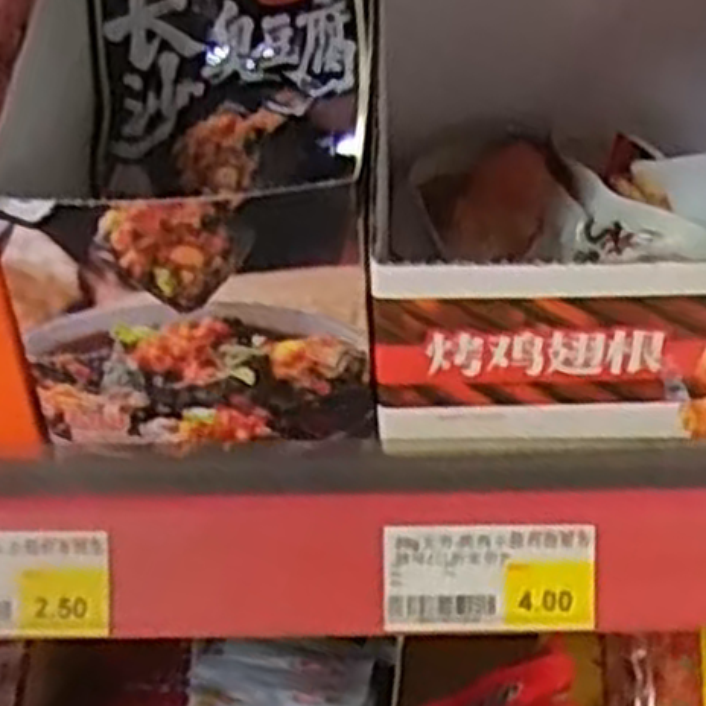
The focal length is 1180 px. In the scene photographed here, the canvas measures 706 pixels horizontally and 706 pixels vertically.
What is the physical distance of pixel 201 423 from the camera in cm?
34.1

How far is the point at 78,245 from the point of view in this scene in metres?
0.306

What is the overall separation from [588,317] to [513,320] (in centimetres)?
2.0

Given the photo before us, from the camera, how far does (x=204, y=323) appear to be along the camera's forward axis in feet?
1.044

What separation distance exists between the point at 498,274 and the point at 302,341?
0.057m

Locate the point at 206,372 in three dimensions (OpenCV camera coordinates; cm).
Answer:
(-4.0, 0.5, 32.8)

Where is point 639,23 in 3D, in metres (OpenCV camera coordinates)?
(0.106, -0.121, 0.433)

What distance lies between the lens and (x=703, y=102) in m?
0.446

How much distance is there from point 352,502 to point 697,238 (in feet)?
0.467

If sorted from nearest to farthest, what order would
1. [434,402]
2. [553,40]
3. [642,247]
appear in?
1. [434,402]
2. [642,247]
3. [553,40]

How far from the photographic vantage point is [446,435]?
1.129 ft

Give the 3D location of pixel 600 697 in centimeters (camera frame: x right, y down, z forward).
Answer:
(10.7, 14.9, 50.3)

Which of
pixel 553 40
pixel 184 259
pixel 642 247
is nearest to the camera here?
pixel 184 259

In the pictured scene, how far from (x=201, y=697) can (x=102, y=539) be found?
0.495 ft

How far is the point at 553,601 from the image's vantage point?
1.115 feet

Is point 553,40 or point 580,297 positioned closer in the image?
point 580,297

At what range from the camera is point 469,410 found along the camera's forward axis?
34.1 cm

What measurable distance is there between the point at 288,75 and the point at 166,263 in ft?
0.300

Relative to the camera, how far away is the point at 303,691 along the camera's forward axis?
476 millimetres

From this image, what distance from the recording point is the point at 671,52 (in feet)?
1.438

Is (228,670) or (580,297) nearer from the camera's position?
(580,297)

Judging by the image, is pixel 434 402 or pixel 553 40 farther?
pixel 553 40

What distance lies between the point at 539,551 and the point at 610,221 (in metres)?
0.119
